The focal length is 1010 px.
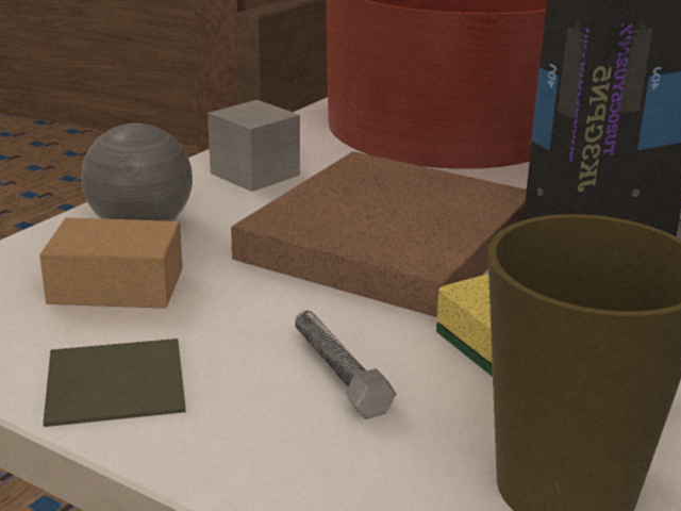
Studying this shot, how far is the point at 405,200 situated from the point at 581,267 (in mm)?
227

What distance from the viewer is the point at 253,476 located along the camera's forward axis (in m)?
0.42

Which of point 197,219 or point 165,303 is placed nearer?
point 165,303

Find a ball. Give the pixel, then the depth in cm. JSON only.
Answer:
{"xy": [136, 175], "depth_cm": 59.4}

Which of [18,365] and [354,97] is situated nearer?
[18,365]

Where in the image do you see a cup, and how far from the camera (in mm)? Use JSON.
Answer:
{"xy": [587, 362], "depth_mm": 349}

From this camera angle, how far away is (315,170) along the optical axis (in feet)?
2.41

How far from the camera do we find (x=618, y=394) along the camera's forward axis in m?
0.35

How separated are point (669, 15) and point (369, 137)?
271 mm

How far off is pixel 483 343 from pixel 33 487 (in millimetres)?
1525

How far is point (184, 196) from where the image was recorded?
0.62 meters

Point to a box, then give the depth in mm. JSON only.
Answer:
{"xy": [380, 229], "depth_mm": 592}

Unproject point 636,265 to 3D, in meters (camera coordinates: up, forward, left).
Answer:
(-0.004, 0.406, -0.120)

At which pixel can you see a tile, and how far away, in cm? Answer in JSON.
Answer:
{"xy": [114, 382], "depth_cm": 48.2}

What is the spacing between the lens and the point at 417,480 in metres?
0.42

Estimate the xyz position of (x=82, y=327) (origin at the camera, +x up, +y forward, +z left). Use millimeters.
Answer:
(-37, 531, 134)

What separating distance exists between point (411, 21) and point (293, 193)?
0.521 feet

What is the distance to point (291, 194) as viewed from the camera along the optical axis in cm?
63.7

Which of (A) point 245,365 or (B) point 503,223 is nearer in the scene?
(A) point 245,365

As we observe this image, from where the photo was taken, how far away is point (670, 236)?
0.39 metres

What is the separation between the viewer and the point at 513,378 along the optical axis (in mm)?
374
